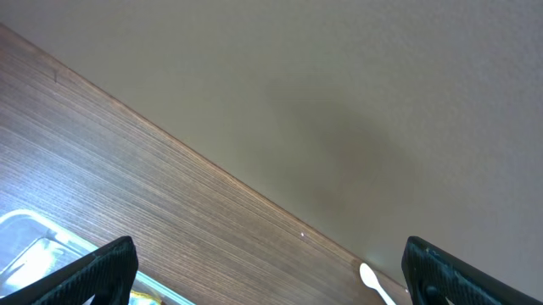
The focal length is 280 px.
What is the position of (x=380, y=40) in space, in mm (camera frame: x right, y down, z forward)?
(89, -93, 224)

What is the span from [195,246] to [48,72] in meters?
0.366

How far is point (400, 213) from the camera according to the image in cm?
39.5

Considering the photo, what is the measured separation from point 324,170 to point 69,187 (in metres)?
0.365

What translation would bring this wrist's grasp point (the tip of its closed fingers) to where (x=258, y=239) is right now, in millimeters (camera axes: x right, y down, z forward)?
(-23, 116, 385)

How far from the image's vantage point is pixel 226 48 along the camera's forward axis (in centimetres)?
29.1

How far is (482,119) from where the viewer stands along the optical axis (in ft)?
0.793

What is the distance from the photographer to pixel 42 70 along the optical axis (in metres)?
0.436

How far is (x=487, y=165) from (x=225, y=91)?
0.299 meters

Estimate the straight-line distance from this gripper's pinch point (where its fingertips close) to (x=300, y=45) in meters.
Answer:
0.211

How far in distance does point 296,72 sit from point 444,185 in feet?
0.716

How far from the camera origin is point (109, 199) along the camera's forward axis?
1.334 feet

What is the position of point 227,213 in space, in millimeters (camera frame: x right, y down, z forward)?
(-77, 103, 476)

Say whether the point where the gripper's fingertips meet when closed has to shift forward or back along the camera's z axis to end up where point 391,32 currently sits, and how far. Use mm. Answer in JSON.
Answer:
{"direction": "forward", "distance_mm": 121}

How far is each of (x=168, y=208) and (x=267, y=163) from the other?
6.85 inches

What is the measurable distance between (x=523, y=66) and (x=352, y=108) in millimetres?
135

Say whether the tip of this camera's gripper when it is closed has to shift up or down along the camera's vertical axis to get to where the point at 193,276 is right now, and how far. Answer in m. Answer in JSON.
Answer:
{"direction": "down", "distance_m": 0.152}

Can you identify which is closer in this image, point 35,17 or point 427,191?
point 427,191

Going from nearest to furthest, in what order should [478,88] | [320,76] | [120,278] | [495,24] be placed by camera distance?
[120,278]
[495,24]
[478,88]
[320,76]

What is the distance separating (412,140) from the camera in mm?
290

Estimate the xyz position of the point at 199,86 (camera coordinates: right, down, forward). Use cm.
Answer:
(-9.3, -8.6, 35.4)

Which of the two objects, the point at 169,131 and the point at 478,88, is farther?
the point at 169,131

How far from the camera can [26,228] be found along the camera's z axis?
0.306 metres

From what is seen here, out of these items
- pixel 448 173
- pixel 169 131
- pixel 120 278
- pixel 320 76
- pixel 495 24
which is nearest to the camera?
pixel 120 278

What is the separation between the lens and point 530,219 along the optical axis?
310 millimetres

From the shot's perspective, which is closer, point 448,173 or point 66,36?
point 448,173

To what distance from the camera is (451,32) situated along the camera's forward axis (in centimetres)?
20.0
